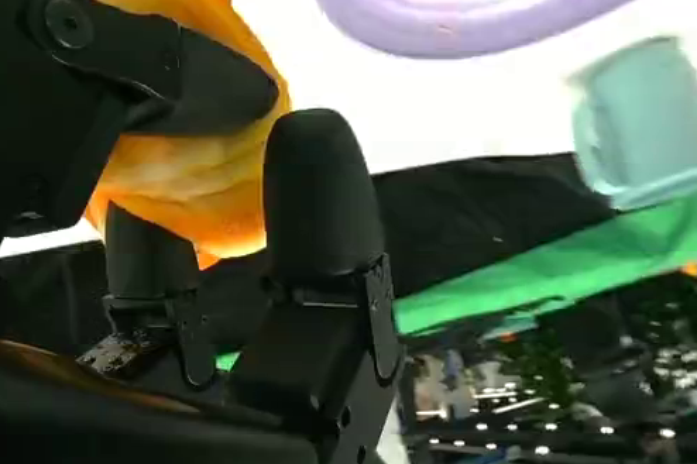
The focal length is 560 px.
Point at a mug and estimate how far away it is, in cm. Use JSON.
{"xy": [651, 144], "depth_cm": 35.3}
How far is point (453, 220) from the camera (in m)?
0.86
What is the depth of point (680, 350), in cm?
387.2
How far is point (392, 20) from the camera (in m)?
0.24
